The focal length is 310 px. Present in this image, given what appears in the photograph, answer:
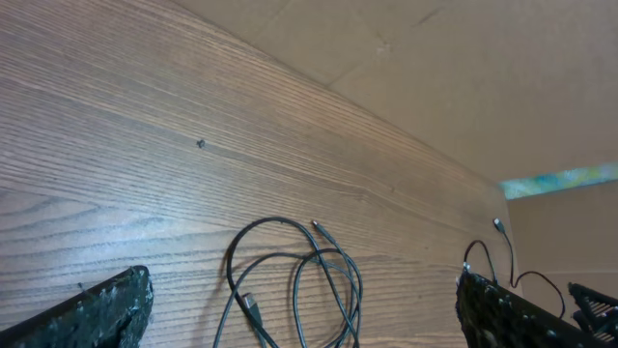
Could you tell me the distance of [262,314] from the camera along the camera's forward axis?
0.351 meters

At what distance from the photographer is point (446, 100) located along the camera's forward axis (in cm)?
54.6

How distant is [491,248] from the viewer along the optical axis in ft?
2.573

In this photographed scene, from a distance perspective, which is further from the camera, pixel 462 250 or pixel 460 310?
pixel 462 250

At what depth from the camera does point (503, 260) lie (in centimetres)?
81.9

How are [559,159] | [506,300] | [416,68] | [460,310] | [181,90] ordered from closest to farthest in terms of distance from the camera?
1. [506,300]
2. [460,310]
3. [181,90]
4. [416,68]
5. [559,159]

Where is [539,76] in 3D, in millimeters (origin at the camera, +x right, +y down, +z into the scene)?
(355, -151, 481)

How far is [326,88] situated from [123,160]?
13.04 inches

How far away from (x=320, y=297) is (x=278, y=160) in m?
0.187

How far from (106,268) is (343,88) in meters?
0.412

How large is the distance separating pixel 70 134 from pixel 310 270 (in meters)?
0.298

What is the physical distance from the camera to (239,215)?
36.3 centimetres

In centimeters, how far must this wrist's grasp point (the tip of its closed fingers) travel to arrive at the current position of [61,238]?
25.9

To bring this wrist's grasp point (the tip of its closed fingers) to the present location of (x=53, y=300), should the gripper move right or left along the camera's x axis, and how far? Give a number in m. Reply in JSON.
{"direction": "left", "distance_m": 0.199}

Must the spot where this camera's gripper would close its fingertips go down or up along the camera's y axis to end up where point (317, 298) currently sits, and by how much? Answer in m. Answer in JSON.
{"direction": "down", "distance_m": 0.126}

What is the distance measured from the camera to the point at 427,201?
0.639 m

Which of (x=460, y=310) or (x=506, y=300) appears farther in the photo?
(x=460, y=310)

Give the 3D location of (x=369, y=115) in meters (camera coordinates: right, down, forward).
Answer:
(0.110, -0.109, 0.581)

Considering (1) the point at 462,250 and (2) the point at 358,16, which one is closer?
(2) the point at 358,16

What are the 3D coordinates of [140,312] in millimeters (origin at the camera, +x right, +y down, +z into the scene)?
(-49, 40, 89)

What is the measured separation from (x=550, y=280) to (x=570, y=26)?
0.695 meters

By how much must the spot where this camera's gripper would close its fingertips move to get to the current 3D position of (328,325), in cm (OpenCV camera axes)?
(2.5, 16.2, 31.0)

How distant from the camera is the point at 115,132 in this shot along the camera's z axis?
0.984ft

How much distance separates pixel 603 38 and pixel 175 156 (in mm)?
557

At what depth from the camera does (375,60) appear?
46.2 cm

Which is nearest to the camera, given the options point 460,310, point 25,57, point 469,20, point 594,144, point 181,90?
point 460,310

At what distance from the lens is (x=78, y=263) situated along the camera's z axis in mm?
258
